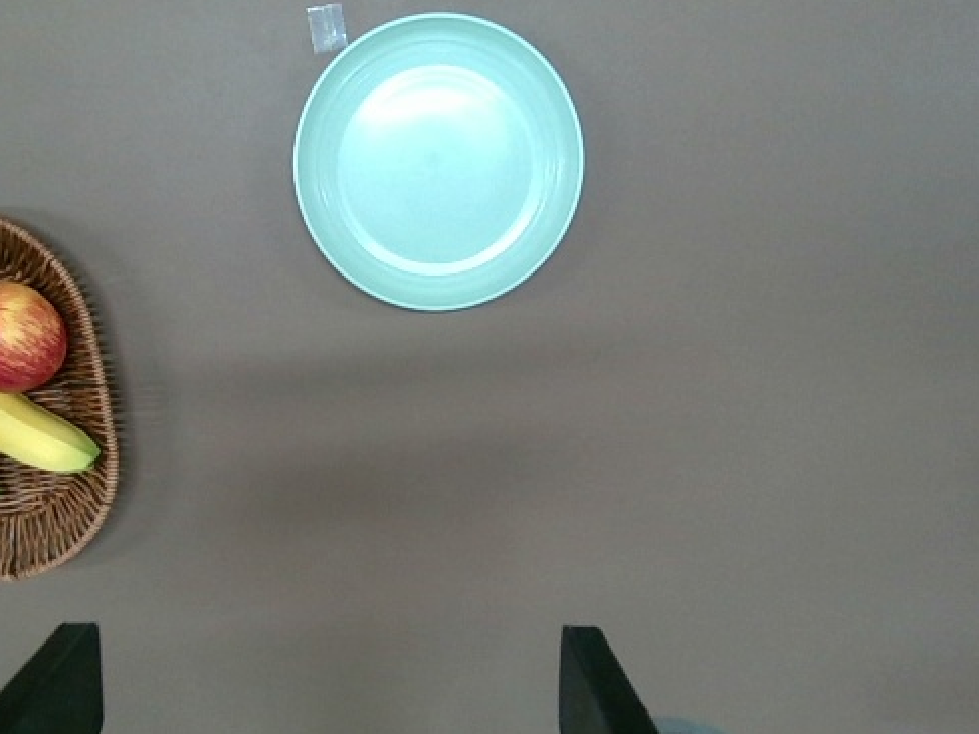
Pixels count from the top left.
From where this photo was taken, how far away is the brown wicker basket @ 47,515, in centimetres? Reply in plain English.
The range from the camera to the brown wicker basket @ 47,515 is 59.1 cm.

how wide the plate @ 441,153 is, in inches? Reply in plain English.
The physical width of the plate @ 441,153 comes out to 7.8 in.

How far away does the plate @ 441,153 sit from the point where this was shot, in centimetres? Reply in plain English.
From the lens, the plate @ 441,153 is about 54.6 cm away.

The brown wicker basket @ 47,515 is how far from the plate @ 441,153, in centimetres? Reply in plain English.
The actual distance between the plate @ 441,153 and the brown wicker basket @ 47,515 is close to 40.0 cm.

